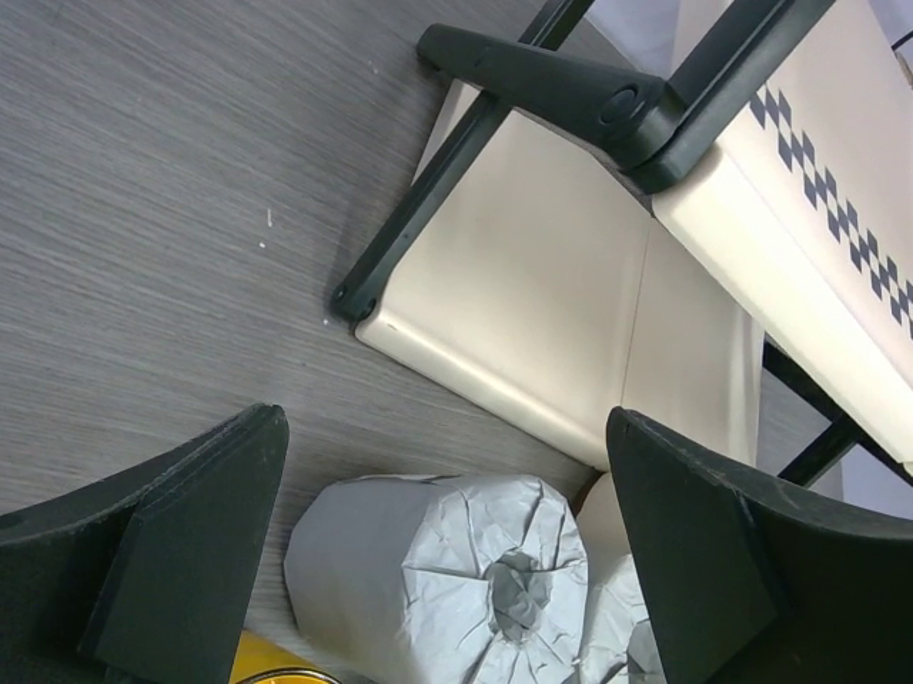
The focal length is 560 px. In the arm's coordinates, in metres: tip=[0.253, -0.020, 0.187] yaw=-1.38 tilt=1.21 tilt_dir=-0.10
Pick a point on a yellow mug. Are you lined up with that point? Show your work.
Yellow mug: at (261, 663)
Where the gripper would land, going straight down: (235, 445)
Gap right in the picture ≈ -0.006 m (as if seen from straight overhead; perspective puts the point's pixel right of the landing spot)
Gap up in the picture ≈ -0.083 m
Picture right, in the arm's axes = (cos(yaw), sin(yaw)) = (cos(-1.38), sin(-1.38)) = (0.190, -0.982)
Picture up, in the arm's axes = (-sin(yaw), cos(yaw)) = (0.982, 0.190)
Move = gap right × picture right + gap up × picture up = -0.006 × (0.190, -0.982) + (-0.083) × (0.982, 0.190) = (-0.083, -0.010) m
New position = tip + move = (0.253, -0.020) + (-0.083, -0.010) = (0.170, -0.030) m
Length of the move = √((-0.083)² + (-0.010)²) = 0.084 m
Lined up (within 0.02 m)? 0.084 ≥ 0.02, so no
